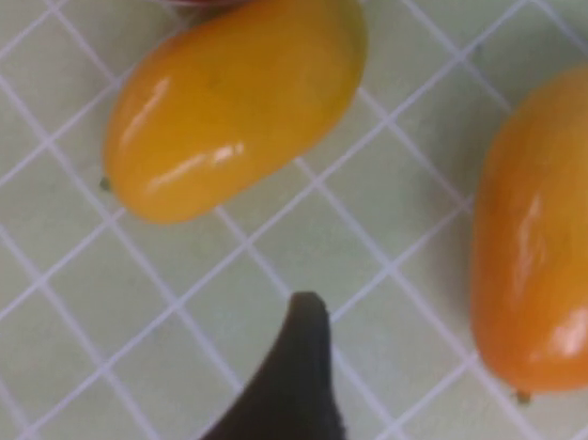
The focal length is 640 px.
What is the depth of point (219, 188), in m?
0.239
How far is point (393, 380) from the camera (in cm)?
26.4
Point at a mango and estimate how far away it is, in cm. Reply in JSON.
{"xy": [545, 238], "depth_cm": 20.9}
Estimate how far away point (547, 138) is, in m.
0.217
